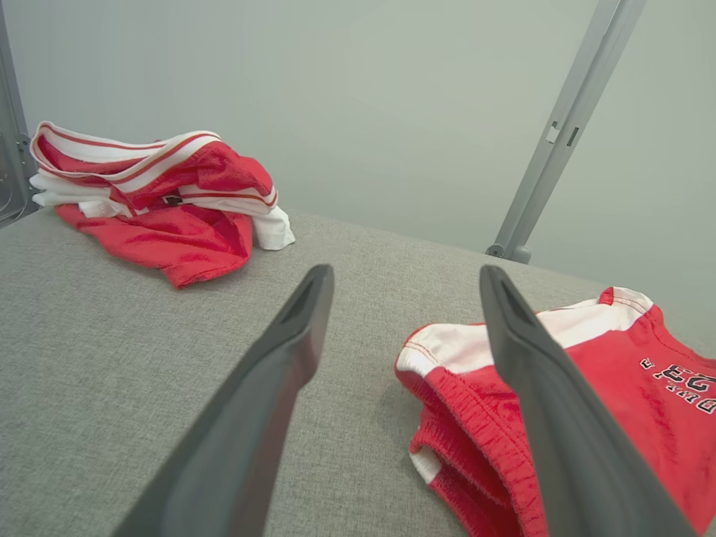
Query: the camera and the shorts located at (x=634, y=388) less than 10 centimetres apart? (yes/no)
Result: no
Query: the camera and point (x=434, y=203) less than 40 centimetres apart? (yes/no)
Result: no
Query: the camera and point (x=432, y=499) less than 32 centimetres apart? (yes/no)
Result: yes
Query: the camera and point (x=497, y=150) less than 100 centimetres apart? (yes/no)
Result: yes
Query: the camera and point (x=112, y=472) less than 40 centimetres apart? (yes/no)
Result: yes
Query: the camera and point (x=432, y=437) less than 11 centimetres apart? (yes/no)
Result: no
